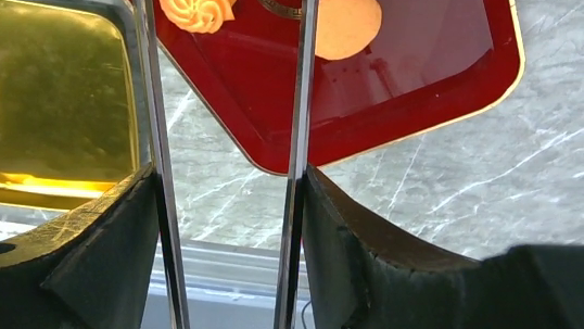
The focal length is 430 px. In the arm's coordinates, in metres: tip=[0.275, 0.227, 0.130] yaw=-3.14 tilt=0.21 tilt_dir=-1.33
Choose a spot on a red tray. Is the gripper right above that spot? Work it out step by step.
Red tray: at (445, 57)
Where the gripper would land: (247, 25)
Gap right in the picture ≈ 0.115 m
Gap up in the picture ≈ -0.018 m
Picture right, in the arm's axes = (cos(yaw), sin(yaw)) = (cos(-3.14), sin(-3.14)) = (-1.000, -0.002)
Picture up, in the arm's axes = (-sin(yaw), cos(yaw)) = (0.002, -1.000)
Move = gap right * picture right + gap up * picture up = 0.115 * (-1.000, -0.002) + (-0.018) * (0.002, -1.000) = (-0.115, 0.018) m
Goal = tip + move = (0.275, 0.227) + (-0.115, 0.018) = (0.160, 0.245) m
Distance to move = sqrt((-0.115)^2 + 0.018^2) = 0.116 m
Lined up (within 0.02 m)? 0.116 >= 0.02, so no
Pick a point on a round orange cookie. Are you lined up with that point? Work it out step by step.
Round orange cookie: at (348, 20)
Where the gripper would land: (247, 25)
Gap right in the picture ≈ 0.054 m
Gap up in the picture ≈ 0.009 m
Picture right, in the arm's axes = (cos(yaw), sin(yaw)) = (cos(-3.14), sin(-3.14)) = (-1.000, -0.002)
Picture up, in the arm's axes = (-sin(yaw), cos(yaw)) = (0.002, -1.000)
Move = gap right * picture right + gap up * picture up = 0.054 * (-1.000, -0.002) + 0.009 * (0.002, -1.000) = (-0.054, -0.009) m
Goal = tip + move = (0.275, 0.227) + (-0.054, -0.009) = (0.221, 0.218) m
Distance to move = sqrt((-0.054)^2 + (-0.009)^2) = 0.055 m
Lined up (within 0.02 m)? 0.055 >= 0.02, so no
